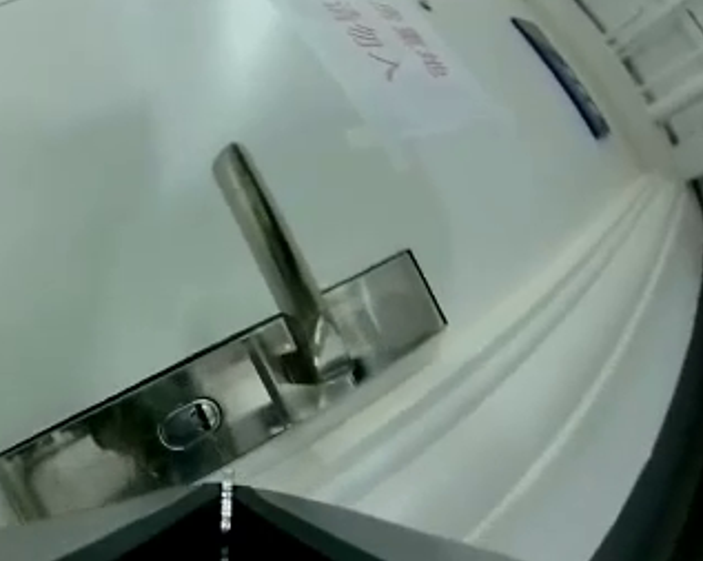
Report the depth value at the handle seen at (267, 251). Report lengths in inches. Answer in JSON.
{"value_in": 6.4}
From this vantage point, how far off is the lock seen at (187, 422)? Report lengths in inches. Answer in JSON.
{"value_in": 6.5}
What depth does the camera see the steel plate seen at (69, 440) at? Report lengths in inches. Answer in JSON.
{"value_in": 5.1}
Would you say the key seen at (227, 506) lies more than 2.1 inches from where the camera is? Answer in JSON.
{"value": true}
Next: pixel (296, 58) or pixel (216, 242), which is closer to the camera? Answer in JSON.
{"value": "pixel (216, 242)"}
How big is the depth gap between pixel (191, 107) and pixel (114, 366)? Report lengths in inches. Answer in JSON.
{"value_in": 2.9}
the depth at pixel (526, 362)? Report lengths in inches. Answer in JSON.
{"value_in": 10.5}
